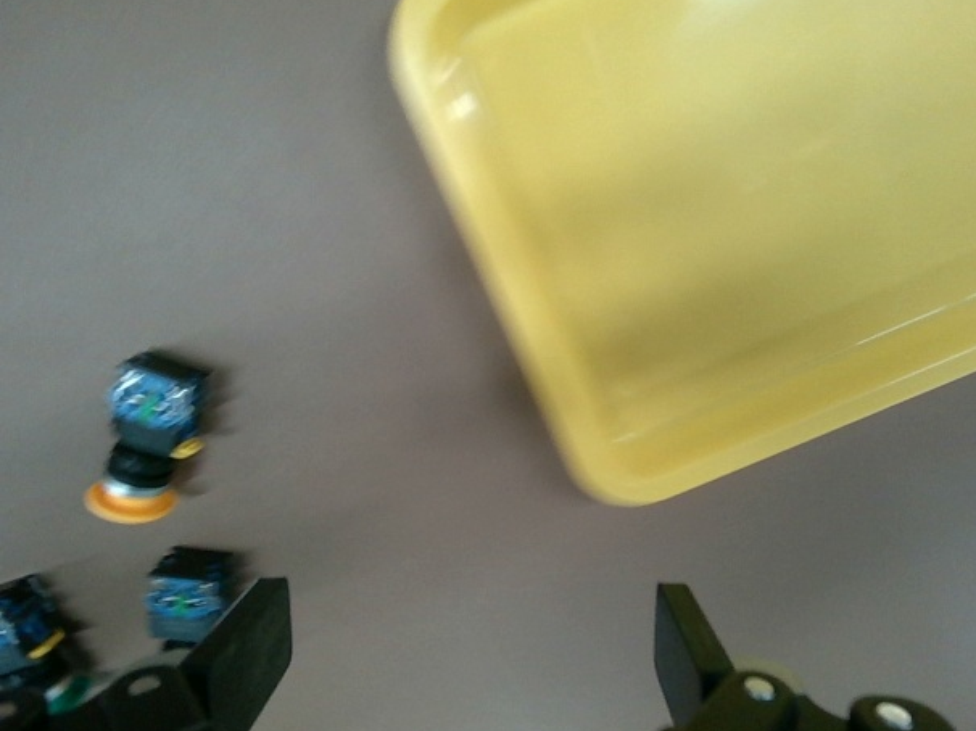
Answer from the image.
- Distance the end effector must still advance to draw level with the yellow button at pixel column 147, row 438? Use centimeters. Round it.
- 14 cm.
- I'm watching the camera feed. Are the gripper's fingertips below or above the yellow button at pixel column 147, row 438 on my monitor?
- Below.
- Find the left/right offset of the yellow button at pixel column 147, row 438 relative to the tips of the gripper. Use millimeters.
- Left by 167 mm.
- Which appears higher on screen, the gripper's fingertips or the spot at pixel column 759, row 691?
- The gripper's fingertips.
